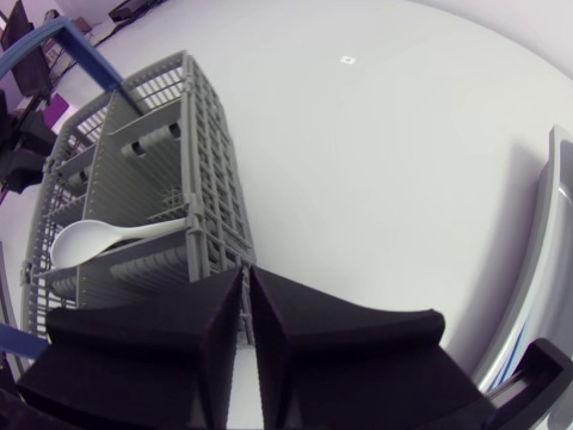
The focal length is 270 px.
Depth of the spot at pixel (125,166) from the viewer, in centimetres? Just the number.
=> 19.6
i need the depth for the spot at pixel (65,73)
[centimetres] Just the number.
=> 65.0
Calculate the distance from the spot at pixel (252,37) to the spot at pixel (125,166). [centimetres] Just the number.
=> 32.2
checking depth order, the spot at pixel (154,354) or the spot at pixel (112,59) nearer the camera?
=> spot at pixel (154,354)
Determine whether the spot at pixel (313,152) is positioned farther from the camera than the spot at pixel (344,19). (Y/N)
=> N.
